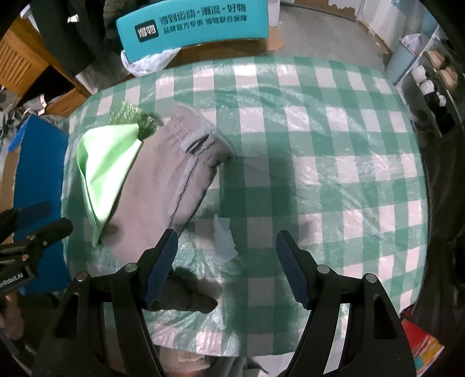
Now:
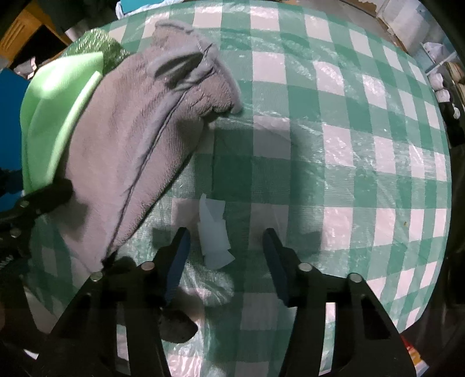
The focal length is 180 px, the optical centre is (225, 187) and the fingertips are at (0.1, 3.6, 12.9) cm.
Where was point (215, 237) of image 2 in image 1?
[224, 241]
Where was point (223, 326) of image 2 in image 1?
[235, 304]
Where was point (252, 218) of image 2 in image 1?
[248, 227]
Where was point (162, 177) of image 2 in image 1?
[191, 207]
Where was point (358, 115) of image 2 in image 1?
[321, 143]
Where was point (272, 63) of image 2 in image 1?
[254, 116]
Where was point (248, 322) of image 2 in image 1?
[253, 301]
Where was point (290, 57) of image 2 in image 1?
[267, 108]
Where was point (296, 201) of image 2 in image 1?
[276, 213]
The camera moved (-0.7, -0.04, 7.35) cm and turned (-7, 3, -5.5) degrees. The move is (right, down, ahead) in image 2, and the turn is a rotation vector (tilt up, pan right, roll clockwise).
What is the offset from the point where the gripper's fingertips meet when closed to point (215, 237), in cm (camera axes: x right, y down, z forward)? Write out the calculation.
In image 1: (224, 241)
Lens distortion: too large to triangulate
Depth ≈ 12.5 cm
Right of the camera = (x - centre x) · depth / focal length = (215 - 225) · 12.5 / 180 = -0.7 cm
Down from the camera = (y - centre y) · depth / focal length = (237 - 187) · 12.5 / 180 = 3.5 cm
Offset = (right, down, depth) - fingertips = (-0.7, 3.5, 12.5) - (0.1, 3.6, 12.9) = (-0.8, -0.1, -0.4) cm
Between the fingers? yes
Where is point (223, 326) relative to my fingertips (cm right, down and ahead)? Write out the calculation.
In image 1: (235, 304)
Lens distortion: too large to triangulate
Depth ≈ 11.0 cm
Right of the camera ≈ -0.2 cm
Down from the camera ≈ 11.0 cm
Offset = (right, down, depth) - fingertips = (-0.2, 11.0, 11.0) - (0.1, 3.6, 12.9) = (-0.3, 7.4, -1.9) cm
Between the fingers? no
